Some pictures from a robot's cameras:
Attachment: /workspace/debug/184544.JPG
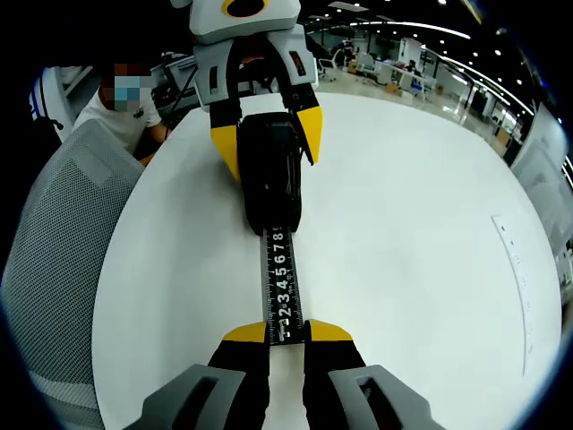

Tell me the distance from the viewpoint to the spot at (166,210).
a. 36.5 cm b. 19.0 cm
b.
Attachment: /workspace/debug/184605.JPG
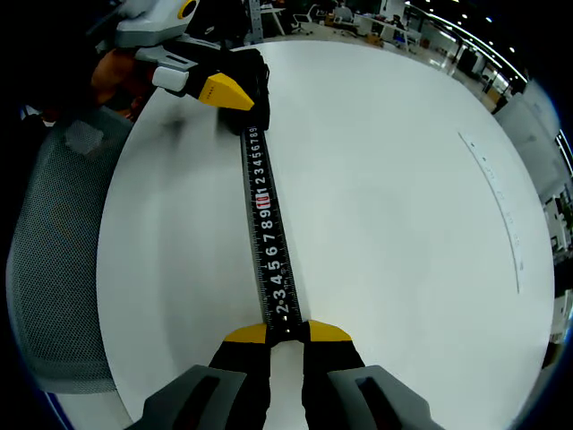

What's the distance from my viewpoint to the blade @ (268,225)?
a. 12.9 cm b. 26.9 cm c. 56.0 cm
a.
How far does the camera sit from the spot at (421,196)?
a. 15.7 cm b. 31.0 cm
a.
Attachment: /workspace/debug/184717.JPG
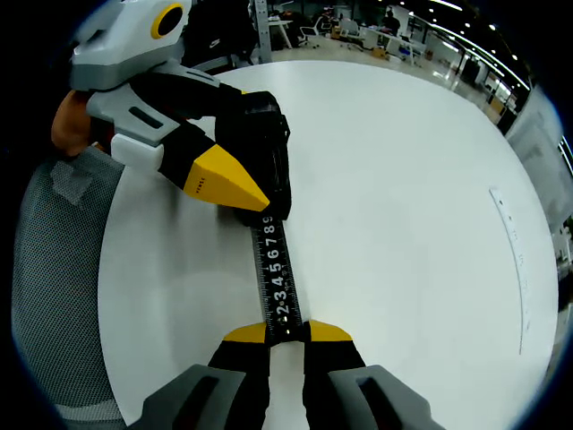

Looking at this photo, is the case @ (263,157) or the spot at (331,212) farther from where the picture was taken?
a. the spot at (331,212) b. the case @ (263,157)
a.
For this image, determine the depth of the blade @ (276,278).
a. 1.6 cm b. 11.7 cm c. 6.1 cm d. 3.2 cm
b.
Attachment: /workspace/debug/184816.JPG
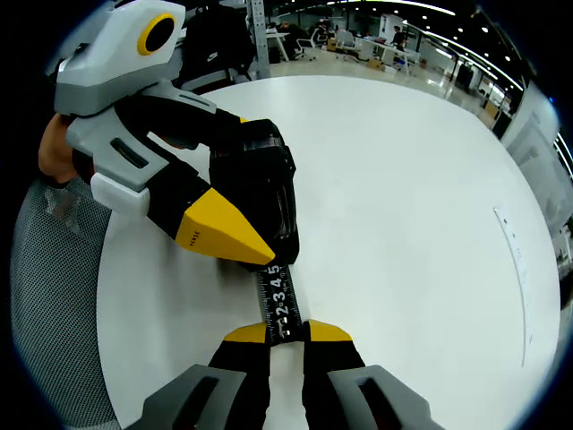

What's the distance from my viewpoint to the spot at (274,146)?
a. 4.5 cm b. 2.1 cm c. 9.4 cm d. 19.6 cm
c.
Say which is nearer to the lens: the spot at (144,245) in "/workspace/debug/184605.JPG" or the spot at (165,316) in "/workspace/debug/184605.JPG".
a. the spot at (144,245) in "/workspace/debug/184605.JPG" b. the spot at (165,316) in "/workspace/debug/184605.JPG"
b.
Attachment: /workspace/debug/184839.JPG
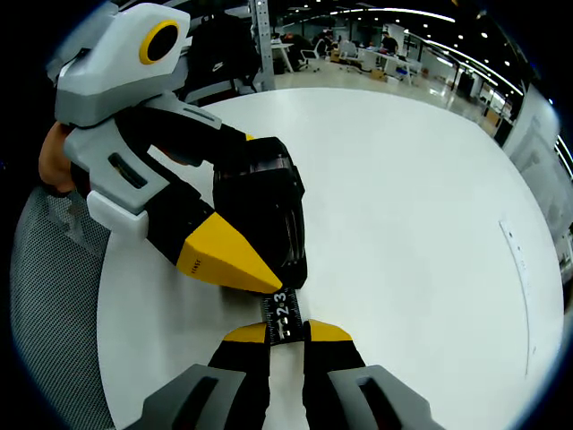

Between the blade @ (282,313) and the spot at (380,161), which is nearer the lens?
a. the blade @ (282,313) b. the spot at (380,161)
a.
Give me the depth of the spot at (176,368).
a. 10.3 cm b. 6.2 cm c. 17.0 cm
a.
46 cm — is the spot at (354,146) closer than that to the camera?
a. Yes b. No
a.
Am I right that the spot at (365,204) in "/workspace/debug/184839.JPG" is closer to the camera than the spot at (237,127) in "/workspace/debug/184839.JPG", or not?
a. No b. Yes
b.
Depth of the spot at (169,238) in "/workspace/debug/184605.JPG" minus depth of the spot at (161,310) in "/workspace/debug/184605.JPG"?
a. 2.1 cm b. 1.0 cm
a.
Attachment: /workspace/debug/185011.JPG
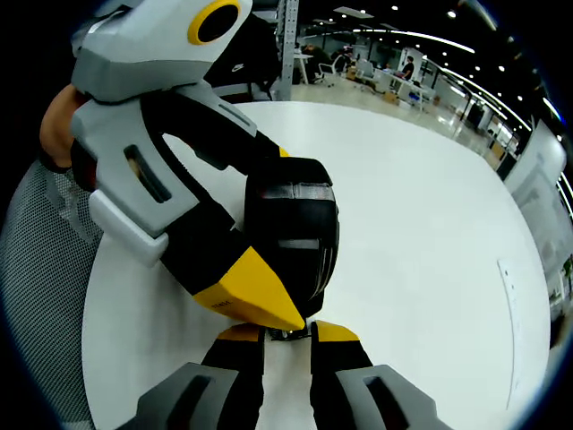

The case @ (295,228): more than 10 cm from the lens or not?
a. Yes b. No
b.
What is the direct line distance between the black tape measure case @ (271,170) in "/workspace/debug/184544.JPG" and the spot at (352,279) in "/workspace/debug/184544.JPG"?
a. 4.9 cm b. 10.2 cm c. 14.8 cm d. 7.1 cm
b.
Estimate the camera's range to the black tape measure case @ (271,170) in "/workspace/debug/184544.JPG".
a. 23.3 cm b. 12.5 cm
b.
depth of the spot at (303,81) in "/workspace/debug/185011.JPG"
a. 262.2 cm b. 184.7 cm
a.
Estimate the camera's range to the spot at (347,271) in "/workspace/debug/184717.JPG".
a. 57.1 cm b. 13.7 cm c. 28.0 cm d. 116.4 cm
b.
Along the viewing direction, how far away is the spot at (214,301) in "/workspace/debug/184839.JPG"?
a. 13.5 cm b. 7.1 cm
a.
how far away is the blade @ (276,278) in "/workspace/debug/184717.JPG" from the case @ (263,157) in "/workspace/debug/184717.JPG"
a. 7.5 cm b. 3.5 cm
a.
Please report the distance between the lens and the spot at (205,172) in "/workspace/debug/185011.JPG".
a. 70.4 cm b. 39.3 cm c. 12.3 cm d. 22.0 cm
d.
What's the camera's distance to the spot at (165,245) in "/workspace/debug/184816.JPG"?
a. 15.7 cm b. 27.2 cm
a.
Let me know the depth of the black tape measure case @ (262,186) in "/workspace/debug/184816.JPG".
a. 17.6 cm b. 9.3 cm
b.
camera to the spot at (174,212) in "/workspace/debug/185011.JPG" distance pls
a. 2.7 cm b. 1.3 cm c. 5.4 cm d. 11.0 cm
c.
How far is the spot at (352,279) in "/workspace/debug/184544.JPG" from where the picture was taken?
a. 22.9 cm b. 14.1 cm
b.
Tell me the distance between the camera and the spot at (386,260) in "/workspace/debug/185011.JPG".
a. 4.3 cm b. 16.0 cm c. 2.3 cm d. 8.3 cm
b.
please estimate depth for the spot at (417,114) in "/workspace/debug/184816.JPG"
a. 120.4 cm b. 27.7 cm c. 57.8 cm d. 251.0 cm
b.
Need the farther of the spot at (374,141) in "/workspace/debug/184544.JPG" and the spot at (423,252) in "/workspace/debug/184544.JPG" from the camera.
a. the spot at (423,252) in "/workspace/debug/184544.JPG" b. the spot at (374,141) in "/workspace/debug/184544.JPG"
b.
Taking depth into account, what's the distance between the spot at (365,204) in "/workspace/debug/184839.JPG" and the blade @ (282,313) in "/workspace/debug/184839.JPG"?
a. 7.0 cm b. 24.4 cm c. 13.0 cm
c.
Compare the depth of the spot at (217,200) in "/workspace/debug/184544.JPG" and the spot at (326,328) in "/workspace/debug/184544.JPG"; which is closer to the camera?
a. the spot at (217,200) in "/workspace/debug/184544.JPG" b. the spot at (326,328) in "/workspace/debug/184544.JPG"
b.
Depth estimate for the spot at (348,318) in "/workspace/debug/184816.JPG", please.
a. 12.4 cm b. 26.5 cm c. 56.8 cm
a.
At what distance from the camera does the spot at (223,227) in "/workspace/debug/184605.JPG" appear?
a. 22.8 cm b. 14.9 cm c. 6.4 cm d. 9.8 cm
b.
